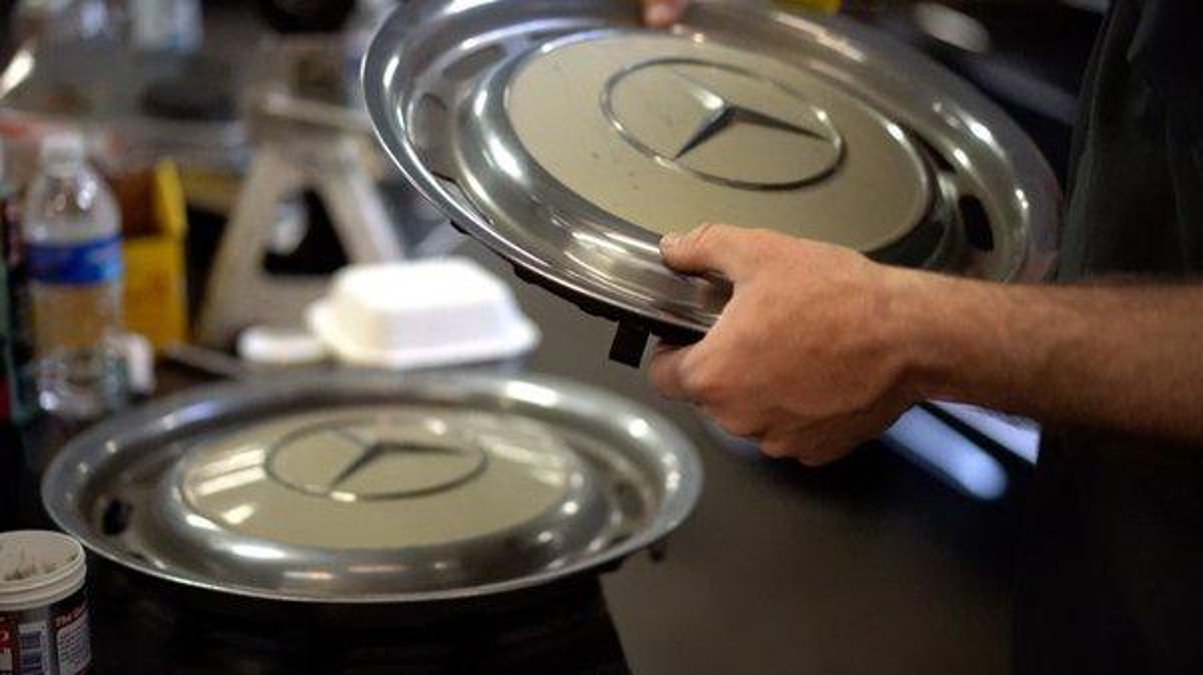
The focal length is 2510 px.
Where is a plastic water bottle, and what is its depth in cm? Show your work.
Location: (75, 283)
Opposite edges: (65, 135), (85, 417)
Apparent size = √((85 - 65)² + (417 - 135)²) = 283 px
Actual size ≈ 20.0 cm
Distance from the camera = focal length × actual size / apparent size = 2510 × 20.0 / 283 = 177.4 cm
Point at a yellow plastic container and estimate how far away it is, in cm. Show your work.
Location: (155, 253)
Opposite edges: (149, 171), (159, 347)
Apparent size = √((159 - 149)² + (347 - 171)²) = 176 px
Actual size ≈ 13.2 cm
Distance from the camera = focal length × actual size / apparent size = 2510 × 13.2 / 176 = 188.2 cm
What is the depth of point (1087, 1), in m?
1.793
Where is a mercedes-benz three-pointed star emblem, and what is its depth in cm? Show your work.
Location: (724, 121)
Opposite edges: (604, 91), (843, 151)
Apparent size = √((843 - 604)² + (151 - 91)²) = 246 px
Actual size ≈ 13.3 cm
Distance from the camera = focal length × actual size / apparent size = 2510 × 13.3 / 246 = 135.7 cm
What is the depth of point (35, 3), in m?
2.272
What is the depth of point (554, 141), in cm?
131.5
